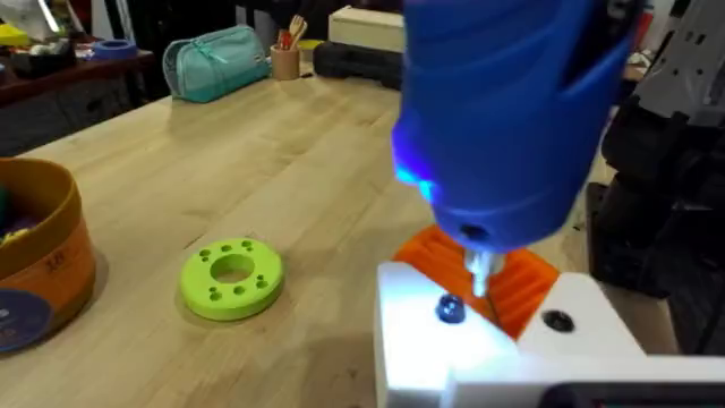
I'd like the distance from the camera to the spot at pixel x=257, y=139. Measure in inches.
Approximately 24.3 inches.

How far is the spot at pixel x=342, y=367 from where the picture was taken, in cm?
Looks like 31.1 centimetres.

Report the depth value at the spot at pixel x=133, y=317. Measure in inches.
Looks like 13.2 inches.

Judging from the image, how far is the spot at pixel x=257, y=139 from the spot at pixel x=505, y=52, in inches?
Just about 22.8 inches.

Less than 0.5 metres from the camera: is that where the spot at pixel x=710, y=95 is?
yes

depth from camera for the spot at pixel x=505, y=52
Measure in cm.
Maybe 7.1 centimetres.

